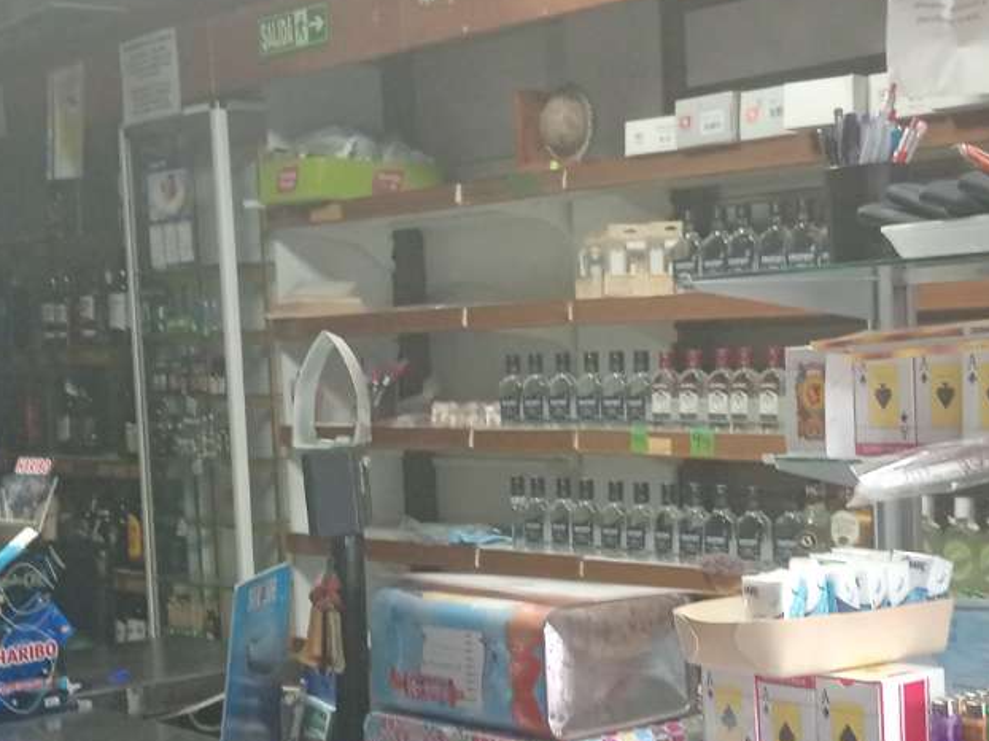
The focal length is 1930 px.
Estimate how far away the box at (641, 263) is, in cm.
383.7
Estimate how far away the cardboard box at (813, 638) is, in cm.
158.2
